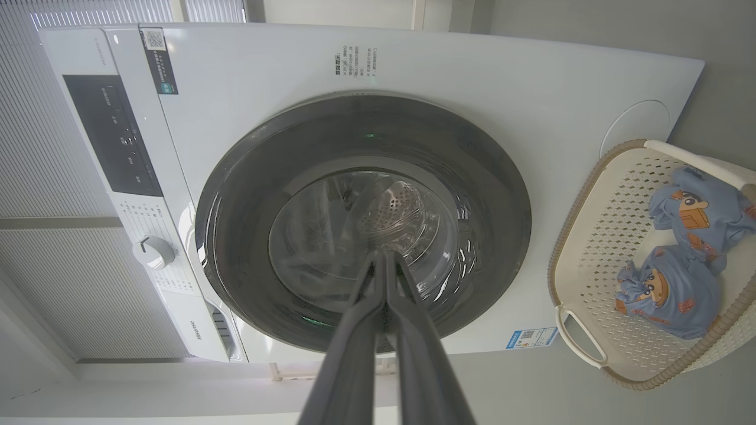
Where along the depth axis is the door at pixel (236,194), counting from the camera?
~35.1 centimeters
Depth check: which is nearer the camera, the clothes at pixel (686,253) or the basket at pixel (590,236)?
the clothes
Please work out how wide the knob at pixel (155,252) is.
~5.0 centimeters
